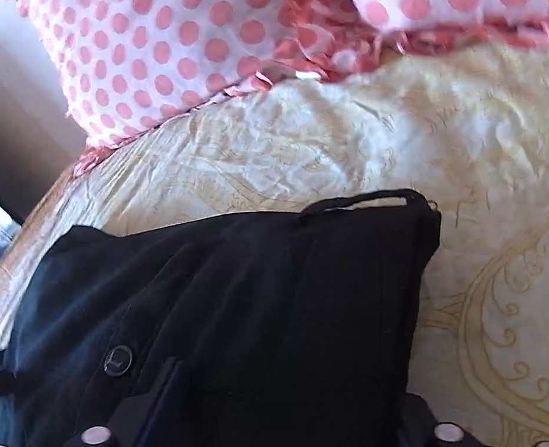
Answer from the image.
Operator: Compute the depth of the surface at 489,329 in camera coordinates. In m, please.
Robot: 0.110m
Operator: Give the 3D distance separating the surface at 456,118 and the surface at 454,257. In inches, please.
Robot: 4.0in
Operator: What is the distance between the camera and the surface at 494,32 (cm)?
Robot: 23.5cm
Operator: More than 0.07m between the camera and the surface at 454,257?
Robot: Yes
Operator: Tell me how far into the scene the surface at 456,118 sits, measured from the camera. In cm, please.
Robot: 19.4cm
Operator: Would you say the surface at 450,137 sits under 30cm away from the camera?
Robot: Yes
